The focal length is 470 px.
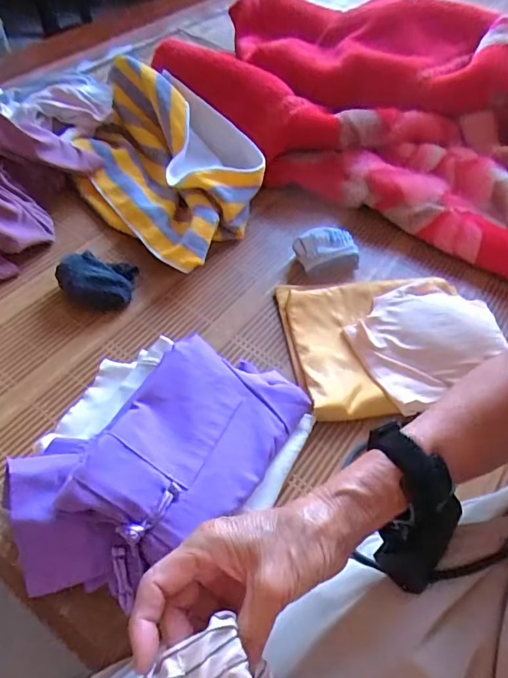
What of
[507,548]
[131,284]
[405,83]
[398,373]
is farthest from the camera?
[405,83]

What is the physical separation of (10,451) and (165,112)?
524mm

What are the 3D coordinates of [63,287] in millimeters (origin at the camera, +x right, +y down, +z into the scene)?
(-226, -61, 552)

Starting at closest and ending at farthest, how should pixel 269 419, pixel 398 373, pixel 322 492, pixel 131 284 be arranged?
1. pixel 322 492
2. pixel 269 419
3. pixel 398 373
4. pixel 131 284

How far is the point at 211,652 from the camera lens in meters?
0.239

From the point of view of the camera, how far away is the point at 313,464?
476mm

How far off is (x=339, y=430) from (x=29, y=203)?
0.487m

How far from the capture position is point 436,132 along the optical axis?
0.724 meters

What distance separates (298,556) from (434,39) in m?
0.850

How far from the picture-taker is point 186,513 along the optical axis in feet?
1.209

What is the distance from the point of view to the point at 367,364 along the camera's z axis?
20.70 inches

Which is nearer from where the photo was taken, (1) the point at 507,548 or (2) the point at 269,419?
(1) the point at 507,548

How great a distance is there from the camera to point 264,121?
2.333 ft

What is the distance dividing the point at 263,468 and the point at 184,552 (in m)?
0.160

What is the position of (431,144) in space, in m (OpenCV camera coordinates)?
(0.275, -0.302, 0.722)

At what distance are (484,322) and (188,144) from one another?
19.06 inches

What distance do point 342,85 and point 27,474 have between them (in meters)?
0.734

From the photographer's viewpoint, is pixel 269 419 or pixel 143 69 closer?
pixel 269 419

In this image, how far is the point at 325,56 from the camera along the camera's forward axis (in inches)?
30.22

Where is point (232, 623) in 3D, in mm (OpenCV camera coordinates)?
(-12, 153, 252)

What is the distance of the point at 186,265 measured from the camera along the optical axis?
1.873 feet

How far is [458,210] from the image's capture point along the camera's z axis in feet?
2.149

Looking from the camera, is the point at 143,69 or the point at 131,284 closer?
the point at 131,284
